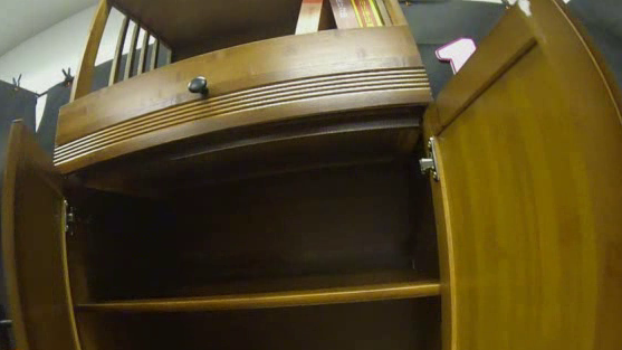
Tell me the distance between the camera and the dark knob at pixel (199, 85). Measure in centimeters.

approx. 46.2 centimetres

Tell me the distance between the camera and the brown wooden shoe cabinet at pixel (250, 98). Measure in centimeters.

approx. 46.3 centimetres

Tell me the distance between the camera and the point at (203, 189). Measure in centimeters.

approx. 86.1 centimetres

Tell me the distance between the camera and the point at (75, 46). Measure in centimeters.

approx. 138.7 centimetres

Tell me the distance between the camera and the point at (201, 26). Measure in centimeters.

approx. 95.7 centimetres

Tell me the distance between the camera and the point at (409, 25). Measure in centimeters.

approx. 109.5 centimetres

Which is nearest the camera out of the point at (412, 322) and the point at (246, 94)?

the point at (246, 94)

